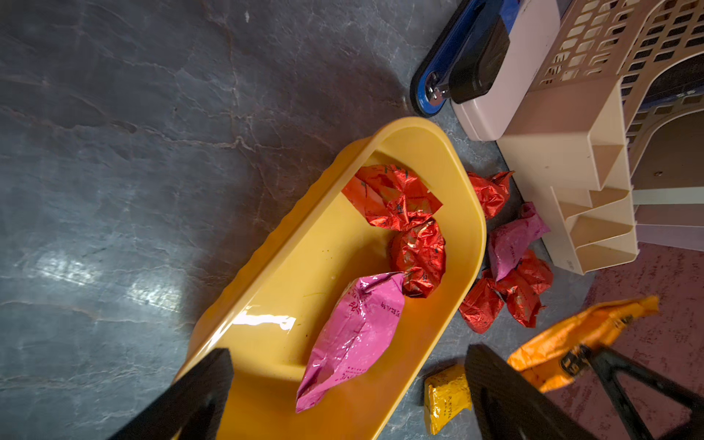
The side-to-side move that centers the gripper on the shallow mustard-yellow plastic storage box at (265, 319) is 6.8 cm left.
The remaining forward travel before the fingers are even with the shallow mustard-yellow plastic storage box is 8.1 cm.
